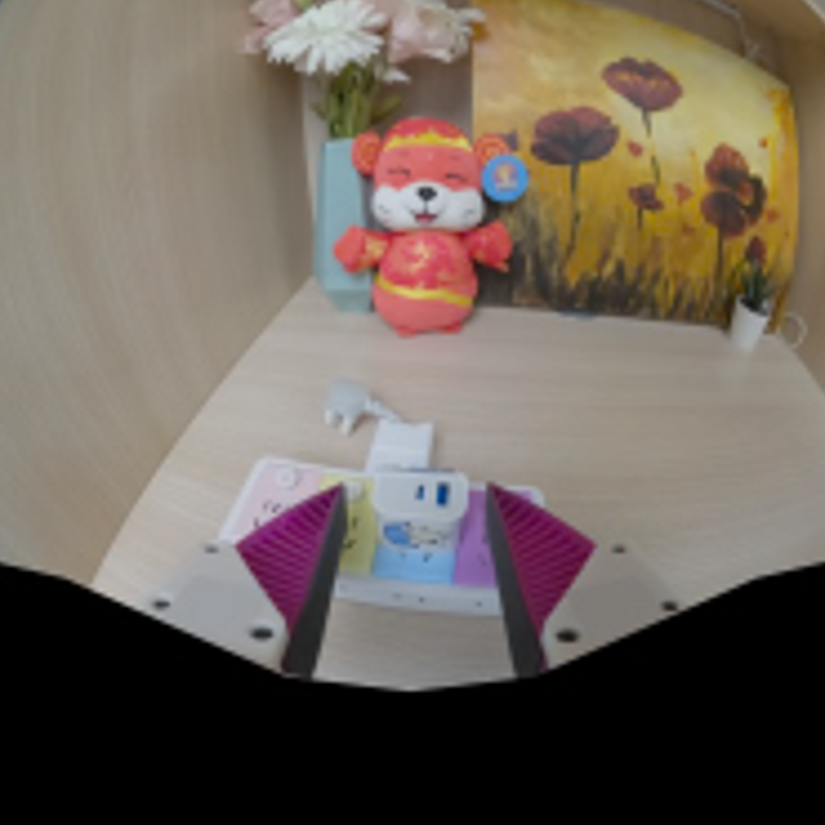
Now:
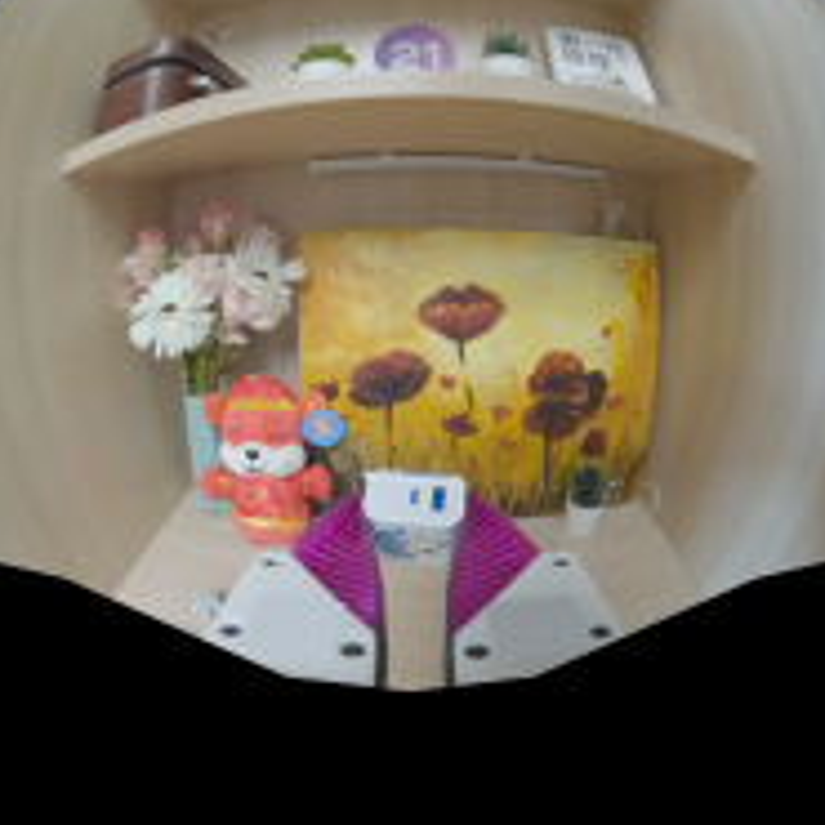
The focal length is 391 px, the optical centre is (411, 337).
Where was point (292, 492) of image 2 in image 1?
[462, 255]
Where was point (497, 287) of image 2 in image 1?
[673, 70]
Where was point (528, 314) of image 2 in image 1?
[701, 103]
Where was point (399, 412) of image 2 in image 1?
[585, 173]
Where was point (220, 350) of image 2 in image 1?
[375, 89]
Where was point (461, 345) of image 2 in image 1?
[646, 115]
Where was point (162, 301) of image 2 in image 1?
[316, 22]
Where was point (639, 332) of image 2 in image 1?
[785, 155]
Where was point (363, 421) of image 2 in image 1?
[545, 180]
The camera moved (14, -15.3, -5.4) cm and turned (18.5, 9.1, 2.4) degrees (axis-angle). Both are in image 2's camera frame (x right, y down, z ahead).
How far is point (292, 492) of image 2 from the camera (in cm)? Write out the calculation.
Match in image 1: (462, 255)
Lens distortion: too large to triangulate
Depth ≈ 44.9 cm
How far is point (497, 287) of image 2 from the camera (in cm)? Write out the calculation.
Match in image 1: (673, 70)
Lens distortion: too large to triangulate
Depth ≈ 48.3 cm
